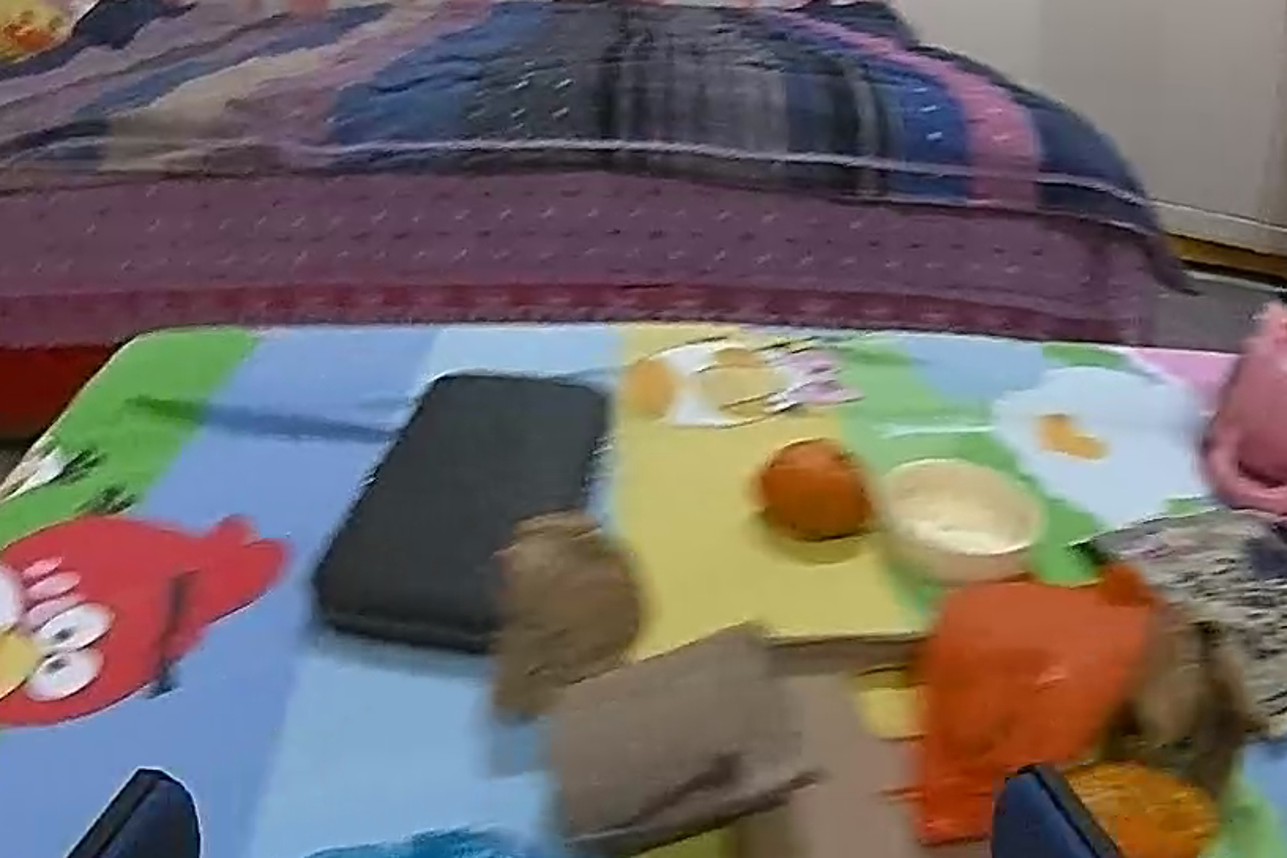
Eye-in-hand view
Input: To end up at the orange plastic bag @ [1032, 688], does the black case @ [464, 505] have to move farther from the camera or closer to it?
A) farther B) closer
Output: B
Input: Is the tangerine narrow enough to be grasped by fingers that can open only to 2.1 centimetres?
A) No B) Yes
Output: A
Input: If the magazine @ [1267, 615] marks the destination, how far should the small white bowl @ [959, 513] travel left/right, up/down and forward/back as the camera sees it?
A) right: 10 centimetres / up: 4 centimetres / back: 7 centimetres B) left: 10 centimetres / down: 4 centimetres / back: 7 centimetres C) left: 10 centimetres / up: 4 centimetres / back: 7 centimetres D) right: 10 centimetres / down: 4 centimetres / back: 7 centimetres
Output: D
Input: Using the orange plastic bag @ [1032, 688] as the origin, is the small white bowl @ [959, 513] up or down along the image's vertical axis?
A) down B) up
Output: B
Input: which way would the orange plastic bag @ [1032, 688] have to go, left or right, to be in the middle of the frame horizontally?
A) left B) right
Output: A
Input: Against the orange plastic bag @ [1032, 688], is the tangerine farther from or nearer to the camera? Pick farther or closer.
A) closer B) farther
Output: B
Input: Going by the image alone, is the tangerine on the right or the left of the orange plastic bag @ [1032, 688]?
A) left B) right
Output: A
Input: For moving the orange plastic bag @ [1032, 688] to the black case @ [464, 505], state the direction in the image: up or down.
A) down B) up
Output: B
